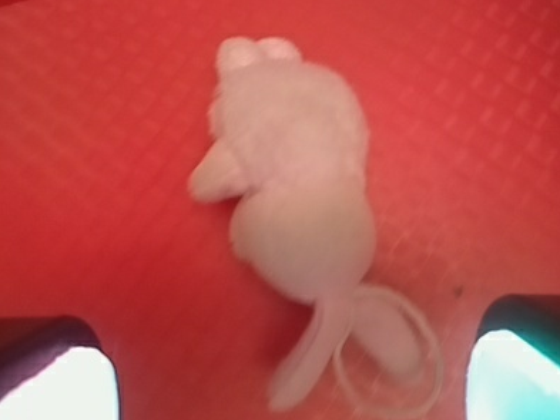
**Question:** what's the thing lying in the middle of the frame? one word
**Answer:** Bunny

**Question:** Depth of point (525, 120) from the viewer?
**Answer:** ~14.7 centimeters

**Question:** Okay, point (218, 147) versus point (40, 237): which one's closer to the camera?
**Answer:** Point (218, 147)

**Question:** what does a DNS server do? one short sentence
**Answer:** It translates domain names into IP addresses.

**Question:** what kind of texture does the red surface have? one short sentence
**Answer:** The red surface has a faint woven-looking grid of small raised marks.

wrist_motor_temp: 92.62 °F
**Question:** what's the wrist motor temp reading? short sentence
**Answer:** The wrist motor temperature reads 92.62 °F.

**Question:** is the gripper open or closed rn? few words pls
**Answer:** Open, fingers wide apart

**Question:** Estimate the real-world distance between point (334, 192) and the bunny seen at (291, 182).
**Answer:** ~1.1 centimeters

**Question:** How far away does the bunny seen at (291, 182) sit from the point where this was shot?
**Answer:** ~11.3 centimeters

